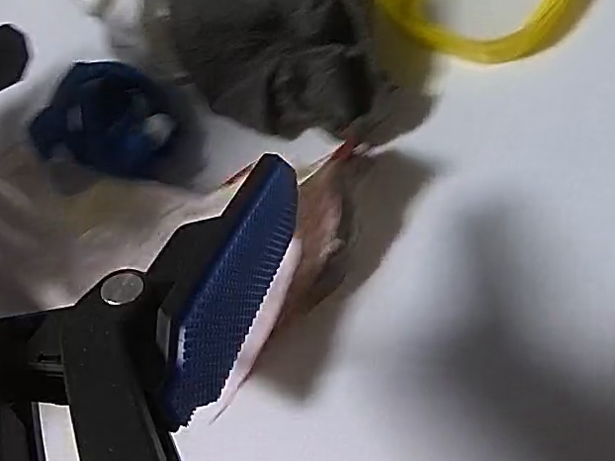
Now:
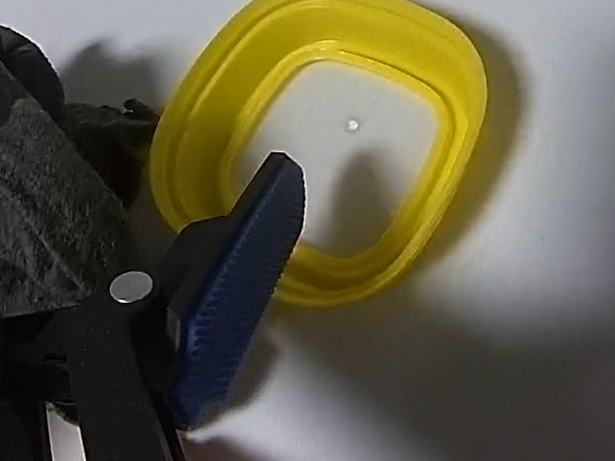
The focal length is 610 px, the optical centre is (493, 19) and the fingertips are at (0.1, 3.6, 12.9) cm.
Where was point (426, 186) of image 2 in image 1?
[540, 13]
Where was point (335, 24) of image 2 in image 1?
out of view
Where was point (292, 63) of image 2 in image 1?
out of view
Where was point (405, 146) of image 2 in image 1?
out of view
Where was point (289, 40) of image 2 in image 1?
out of view
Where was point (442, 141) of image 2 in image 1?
out of view
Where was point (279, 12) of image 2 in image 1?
out of view
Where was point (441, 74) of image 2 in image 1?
out of view
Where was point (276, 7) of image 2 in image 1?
out of view
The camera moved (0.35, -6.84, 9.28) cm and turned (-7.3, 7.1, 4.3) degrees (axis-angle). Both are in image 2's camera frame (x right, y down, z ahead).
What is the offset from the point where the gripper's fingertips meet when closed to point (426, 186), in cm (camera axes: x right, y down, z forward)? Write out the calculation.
Match in image 1: (540, 13)
Lens distortion: small
Corrected for the turn = (540, 13) rotated by (7.3, -7.1, -4.3) degrees = (461, -66)
Shift in y = -66 − 186 = -252 px
Pixels from centre = -66 − 19 = -85 px
Depth = (focal length × move down − pixels from centre × move ahead) ÷ shift = (610 × (-6.84) − (-85) × 9.28) ÷ (-252) = (-4172.4 − (-788.8)) ÷ (-252) = -3383.6 ÷ (-252) = 13.4 cm
Right of the camera = (x − centre x) × depth ÷ focal length = (426 − 493) × 13.4 ÷ 610 = -1.5 cm
Down from the camera = (y − centre y) × depth ÷ focal length = (186 − 19) × 13.4 ÷ 610 = 3.7 cm
From the fingertips = (right, down, depth) − fingertips = (-1.5, 3.7, 13.4) − (0.1, 3.6, 12.9) = (-1.6, 0.1, 0.5) cm
Is that point where the fingertips would close? yes
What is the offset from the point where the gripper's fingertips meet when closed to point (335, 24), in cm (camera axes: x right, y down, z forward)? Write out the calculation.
Match in image 1: out of view, so can't triangulate
Depth ≈ 14.7 cm
Right of the camera = (x − centre x) × depth ÷ focal length = (335 − 493) × 14.7 ÷ 610 = -3.8 cm
Down from the camera = (y − centre y) × depth ÷ focal length = (24 − 19) × 14.7 ÷ 610 = 0.1 cm
From the fingertips = (right, down, depth) − fingertips = (-3.8, 0.1, 14.7) − (0.1, 3.6, 12.9) = (-3.9, -3.5, 1.8) cm
Is that point where the fingertips would close? no
